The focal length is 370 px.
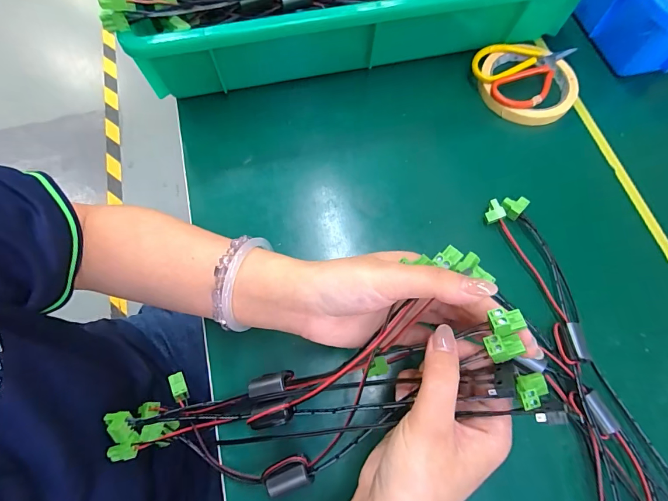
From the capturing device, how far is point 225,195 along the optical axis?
0.33 meters

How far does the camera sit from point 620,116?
38.9cm

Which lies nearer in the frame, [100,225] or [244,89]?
[100,225]

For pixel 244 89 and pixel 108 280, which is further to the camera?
pixel 244 89

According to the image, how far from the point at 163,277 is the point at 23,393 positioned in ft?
0.34

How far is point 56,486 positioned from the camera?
0.729ft

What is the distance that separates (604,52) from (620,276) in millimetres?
250

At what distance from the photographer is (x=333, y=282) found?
0.20 m

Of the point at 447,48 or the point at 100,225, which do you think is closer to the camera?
the point at 100,225

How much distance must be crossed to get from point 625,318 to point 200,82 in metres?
0.42

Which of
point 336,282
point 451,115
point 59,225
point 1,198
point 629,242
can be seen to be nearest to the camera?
point 336,282

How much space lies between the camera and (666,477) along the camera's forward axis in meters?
0.25

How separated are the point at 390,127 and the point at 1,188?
0.31 metres

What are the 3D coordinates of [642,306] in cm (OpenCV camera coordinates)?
(25.1, 4.5, 29.8)

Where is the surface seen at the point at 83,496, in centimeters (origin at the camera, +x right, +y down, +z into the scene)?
(-16.2, 15.9, 23.6)

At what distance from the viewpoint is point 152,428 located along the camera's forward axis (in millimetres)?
281

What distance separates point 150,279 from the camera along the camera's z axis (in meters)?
0.26

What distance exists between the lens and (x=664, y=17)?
32.6 cm

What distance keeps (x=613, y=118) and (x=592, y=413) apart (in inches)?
12.18

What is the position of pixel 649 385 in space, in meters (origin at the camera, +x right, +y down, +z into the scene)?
(0.237, 0.101, 0.275)

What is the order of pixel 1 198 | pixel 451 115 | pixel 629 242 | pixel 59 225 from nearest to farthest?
1. pixel 1 198
2. pixel 59 225
3. pixel 629 242
4. pixel 451 115

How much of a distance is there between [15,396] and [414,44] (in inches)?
16.66

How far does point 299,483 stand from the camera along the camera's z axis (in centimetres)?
23.1
